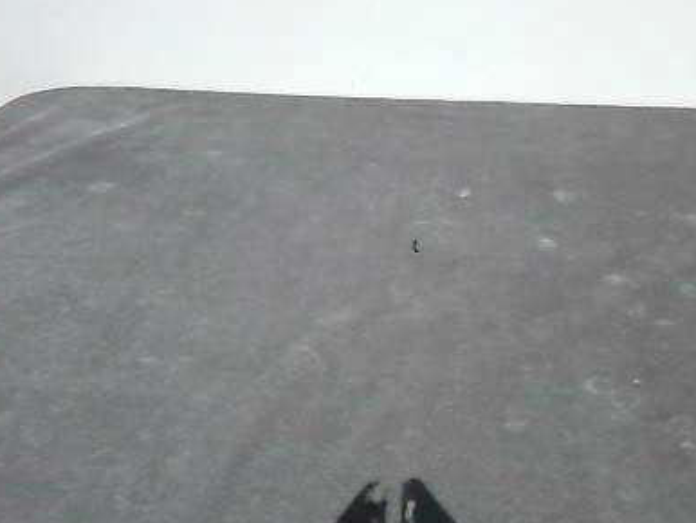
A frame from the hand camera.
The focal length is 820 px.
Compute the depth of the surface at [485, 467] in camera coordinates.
Roughly 31.2 centimetres from the viewpoint.

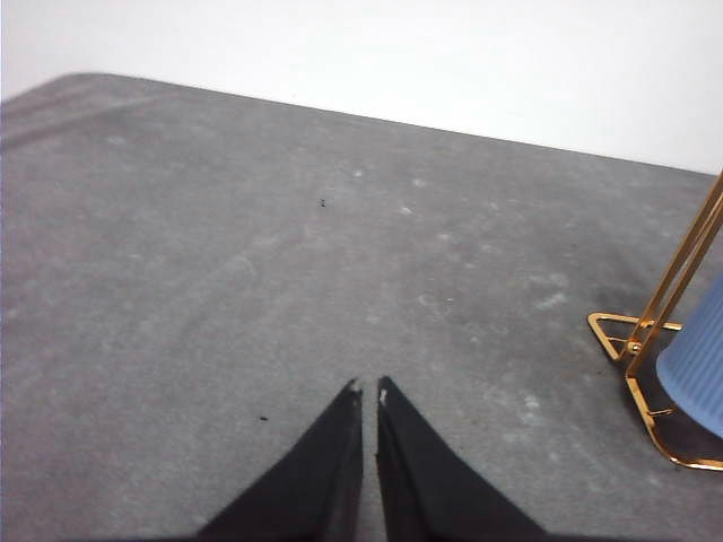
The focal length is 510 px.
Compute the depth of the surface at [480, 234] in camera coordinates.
Roughly 46.9 centimetres from the viewpoint.

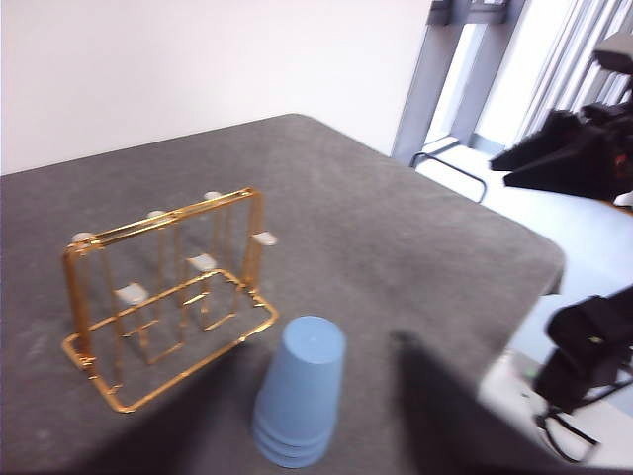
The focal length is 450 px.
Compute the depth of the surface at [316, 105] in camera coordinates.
Roughly 142.9 centimetres from the viewpoint.

